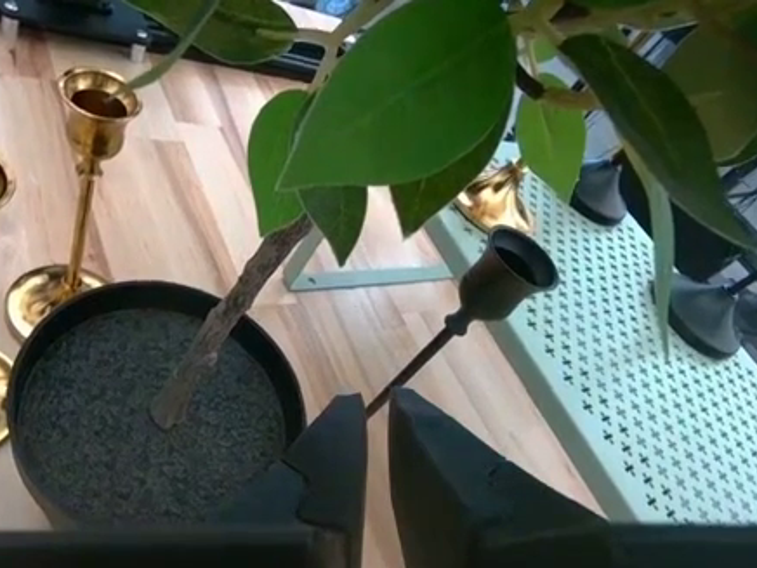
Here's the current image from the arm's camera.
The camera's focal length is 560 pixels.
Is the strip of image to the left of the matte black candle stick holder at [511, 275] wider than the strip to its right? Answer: yes
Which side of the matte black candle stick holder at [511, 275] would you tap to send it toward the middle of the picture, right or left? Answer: right
